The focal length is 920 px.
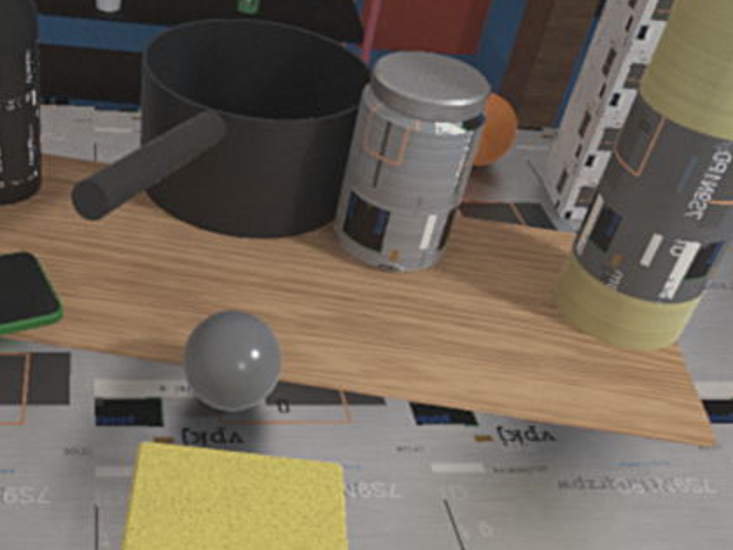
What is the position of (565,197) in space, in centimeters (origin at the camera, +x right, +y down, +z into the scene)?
(15.5, -6.0, 77.1)

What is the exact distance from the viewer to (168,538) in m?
0.41

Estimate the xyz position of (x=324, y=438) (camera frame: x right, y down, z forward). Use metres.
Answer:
(-0.024, 0.093, 0.524)

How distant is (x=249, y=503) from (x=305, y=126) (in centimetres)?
27.7

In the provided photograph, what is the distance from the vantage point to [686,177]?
577mm

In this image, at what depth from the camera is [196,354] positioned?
0.49 metres

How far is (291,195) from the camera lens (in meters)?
0.65

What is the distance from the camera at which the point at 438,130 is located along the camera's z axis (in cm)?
60.1

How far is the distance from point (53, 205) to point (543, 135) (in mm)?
461

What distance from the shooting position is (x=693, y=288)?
0.63 meters

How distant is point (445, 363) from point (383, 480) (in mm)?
114

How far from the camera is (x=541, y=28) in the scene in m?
2.81

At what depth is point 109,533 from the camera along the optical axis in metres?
0.44

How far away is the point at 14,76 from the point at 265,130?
0.555 feet

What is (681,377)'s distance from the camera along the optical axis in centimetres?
63.6

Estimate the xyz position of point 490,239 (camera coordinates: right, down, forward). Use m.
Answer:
(0.092, -0.026, 0.729)
